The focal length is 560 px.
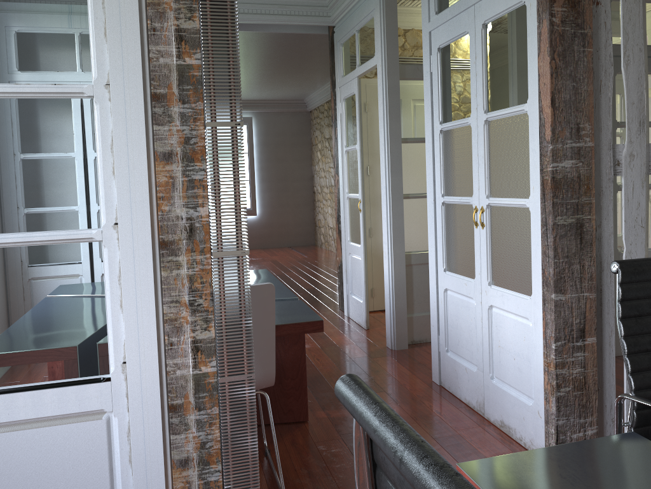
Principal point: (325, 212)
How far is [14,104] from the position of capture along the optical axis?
1635mm

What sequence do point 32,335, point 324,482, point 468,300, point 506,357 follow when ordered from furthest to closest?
1. point 468,300
2. point 506,357
3. point 324,482
4. point 32,335

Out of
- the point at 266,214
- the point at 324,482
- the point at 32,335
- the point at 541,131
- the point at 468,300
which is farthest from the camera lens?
the point at 266,214

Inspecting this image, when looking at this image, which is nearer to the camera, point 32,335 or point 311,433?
point 32,335

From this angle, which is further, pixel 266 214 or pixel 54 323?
pixel 266 214

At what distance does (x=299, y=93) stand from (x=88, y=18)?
913 centimetres

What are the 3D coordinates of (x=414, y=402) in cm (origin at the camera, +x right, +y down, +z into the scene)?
(52, 110, 328)

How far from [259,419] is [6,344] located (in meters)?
1.67

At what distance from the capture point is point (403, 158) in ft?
14.3

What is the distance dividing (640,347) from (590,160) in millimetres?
669

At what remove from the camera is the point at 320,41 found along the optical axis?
6821 millimetres

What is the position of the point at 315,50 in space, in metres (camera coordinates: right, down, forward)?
(-0.14, -2.09, 7.27)

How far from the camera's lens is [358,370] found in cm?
387

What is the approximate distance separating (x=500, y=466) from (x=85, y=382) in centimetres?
123

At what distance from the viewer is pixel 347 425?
3.01m

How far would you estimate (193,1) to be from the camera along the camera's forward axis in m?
1.71

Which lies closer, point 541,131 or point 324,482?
point 541,131

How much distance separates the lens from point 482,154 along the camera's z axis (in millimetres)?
2909

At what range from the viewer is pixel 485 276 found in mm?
2942

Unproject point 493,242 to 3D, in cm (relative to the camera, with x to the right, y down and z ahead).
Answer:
(86, 15, 288)

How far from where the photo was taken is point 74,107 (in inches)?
65.9

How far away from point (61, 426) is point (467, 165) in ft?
7.51

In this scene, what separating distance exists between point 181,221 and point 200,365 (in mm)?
453
